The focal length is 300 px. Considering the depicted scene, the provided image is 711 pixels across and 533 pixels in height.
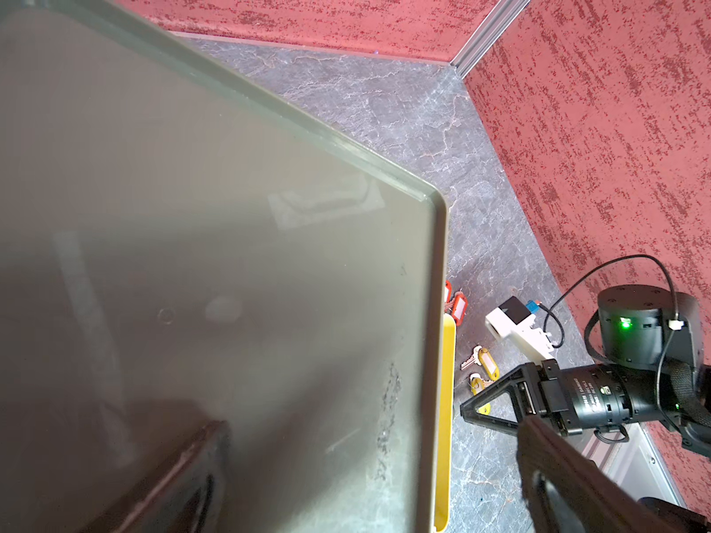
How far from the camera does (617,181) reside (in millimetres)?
507

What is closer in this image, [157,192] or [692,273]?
[157,192]

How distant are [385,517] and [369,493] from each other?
0.42 inches

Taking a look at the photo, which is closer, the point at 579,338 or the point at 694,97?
the point at 694,97

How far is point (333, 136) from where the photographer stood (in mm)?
151

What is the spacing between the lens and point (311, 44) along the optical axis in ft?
1.577

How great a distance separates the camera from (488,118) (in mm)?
666

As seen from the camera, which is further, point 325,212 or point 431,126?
point 431,126

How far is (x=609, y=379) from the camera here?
0.285 meters

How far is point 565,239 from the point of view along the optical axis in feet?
1.974

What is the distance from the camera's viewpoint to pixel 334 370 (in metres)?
0.122

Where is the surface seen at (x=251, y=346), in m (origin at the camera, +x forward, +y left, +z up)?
(0.112, 0.038, -0.027)

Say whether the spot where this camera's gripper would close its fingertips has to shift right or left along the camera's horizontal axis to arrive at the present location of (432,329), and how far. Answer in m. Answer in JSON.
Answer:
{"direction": "right", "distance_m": 0.032}

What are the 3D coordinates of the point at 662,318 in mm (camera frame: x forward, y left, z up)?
(246, -270, -42)

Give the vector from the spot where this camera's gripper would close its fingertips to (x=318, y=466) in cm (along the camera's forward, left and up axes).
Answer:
(1.5, 1.9, -1.8)

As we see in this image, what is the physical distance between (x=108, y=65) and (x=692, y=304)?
42.5cm

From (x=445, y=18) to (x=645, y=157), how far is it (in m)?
0.416

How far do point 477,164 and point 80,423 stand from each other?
0.619 metres

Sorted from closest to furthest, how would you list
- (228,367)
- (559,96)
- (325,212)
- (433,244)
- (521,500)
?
(228,367) < (325,212) < (433,244) < (521,500) < (559,96)

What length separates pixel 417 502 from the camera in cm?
12.1

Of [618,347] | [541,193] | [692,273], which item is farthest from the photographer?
[541,193]

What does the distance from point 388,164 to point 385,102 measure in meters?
0.399

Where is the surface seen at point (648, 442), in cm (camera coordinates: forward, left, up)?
(56.0, -58.2, -32.7)

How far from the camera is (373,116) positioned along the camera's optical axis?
0.476 m

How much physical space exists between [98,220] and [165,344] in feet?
0.145

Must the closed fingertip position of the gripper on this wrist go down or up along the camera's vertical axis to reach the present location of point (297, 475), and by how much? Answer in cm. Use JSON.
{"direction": "down", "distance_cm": 1.9}

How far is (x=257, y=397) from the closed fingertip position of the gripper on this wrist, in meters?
0.043
